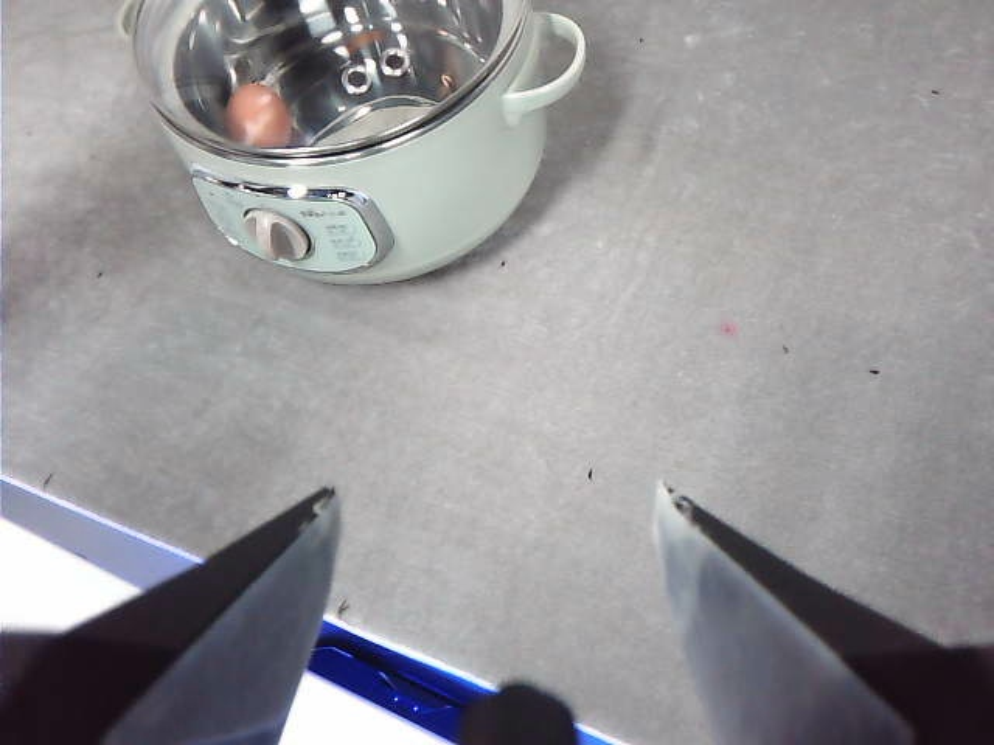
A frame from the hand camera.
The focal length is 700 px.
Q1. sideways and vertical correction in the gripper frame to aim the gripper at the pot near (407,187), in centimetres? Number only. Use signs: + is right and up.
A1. (-5.7, 2.6)

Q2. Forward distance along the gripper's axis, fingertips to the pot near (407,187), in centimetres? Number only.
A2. 29.0

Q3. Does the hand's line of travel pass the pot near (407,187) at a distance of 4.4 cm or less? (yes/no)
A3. no

